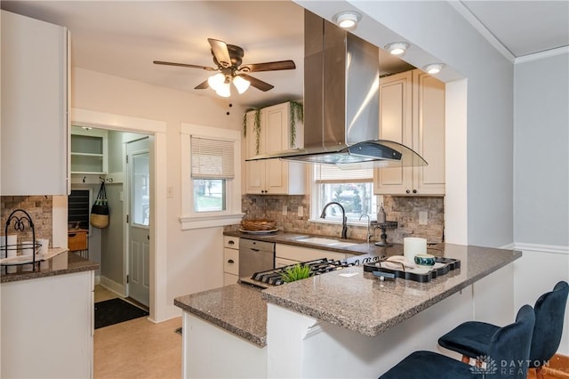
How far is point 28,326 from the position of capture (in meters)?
2.02

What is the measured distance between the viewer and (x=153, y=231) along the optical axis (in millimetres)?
3707

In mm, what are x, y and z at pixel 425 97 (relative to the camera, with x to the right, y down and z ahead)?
(1138, -743, 2734)

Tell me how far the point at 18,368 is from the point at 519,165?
397cm

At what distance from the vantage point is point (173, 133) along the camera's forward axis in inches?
150

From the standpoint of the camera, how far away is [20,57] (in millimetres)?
2047

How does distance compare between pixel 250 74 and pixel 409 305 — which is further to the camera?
pixel 250 74

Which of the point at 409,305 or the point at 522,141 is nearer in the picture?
the point at 409,305

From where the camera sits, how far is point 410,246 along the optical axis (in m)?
1.69

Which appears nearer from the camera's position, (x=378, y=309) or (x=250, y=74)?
(x=378, y=309)

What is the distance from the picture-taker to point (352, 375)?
4.57 ft

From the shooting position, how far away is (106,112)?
10.7ft

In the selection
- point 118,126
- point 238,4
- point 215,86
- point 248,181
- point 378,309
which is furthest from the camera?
point 248,181

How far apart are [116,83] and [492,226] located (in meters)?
3.63

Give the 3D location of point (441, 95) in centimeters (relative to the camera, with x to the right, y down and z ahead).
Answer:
(123, -73, 265)

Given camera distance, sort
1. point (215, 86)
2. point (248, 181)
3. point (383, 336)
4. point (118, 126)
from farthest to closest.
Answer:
point (248, 181) > point (118, 126) > point (215, 86) > point (383, 336)

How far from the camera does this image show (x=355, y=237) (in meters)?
3.66

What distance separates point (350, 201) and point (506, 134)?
1601 millimetres

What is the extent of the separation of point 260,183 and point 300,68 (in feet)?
5.36

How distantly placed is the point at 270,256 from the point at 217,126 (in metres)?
1.73

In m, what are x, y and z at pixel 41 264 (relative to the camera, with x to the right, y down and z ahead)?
(-1.61, 0.50, 2.24)

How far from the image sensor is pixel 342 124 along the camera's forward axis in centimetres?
193

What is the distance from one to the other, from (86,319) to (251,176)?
2.57 m
